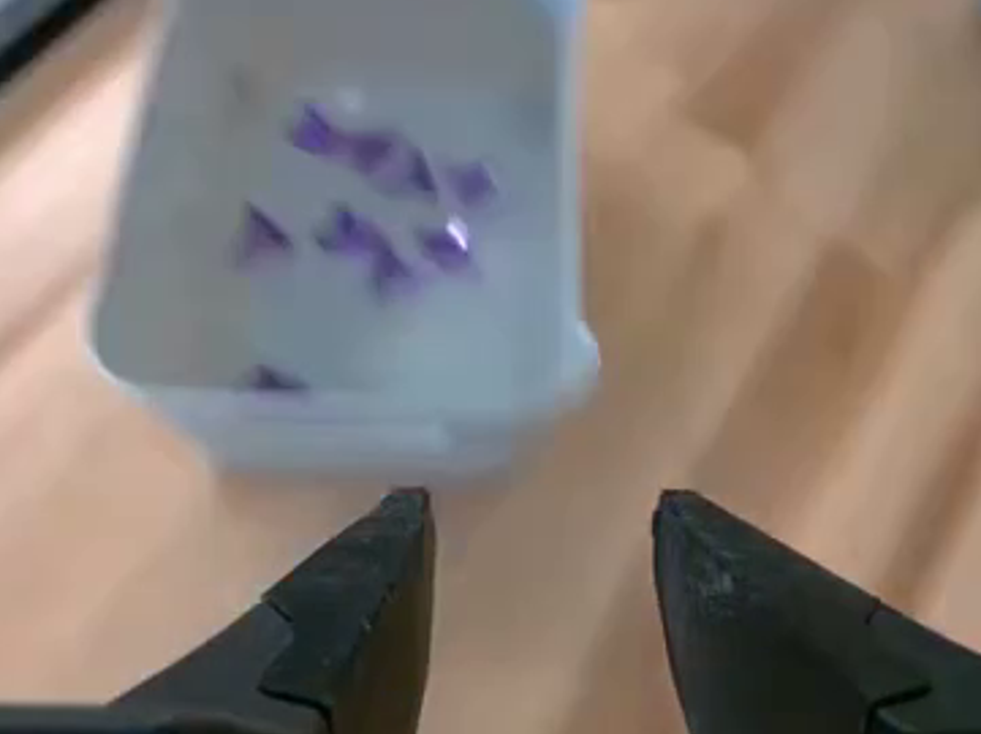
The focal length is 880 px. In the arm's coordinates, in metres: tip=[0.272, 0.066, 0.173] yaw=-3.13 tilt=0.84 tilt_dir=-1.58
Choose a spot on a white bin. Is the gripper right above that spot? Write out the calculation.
White bin: pixel (441, 365)
Going straight down, the gripper lands at: (495, 723)
Gap right in the image ≈ -0.020 m
Gap up in the image ≈ 0.123 m
Image right, in the arm's axes = (cos(yaw), sin(yaw)) = (cos(-3.13), sin(-3.13)) = (-1.000, -0.012)
Image up, in the arm's axes = (-sin(yaw), cos(yaw)) = (0.012, -1.000)
Move = gap right × image right + gap up × image up = -0.020 × (-1.000, -0.012) + 0.123 × (0.012, -1.000) = (0.021, -0.123) m
Target = tip + move = (0.272, 0.066) + (0.021, -0.123) = (0.293, -0.057) m
Distance to move = √(0.021² + (-0.123)²) = 0.125 m
Lined up (within 0.02 m)? 0.125 ≥ 0.02, so no
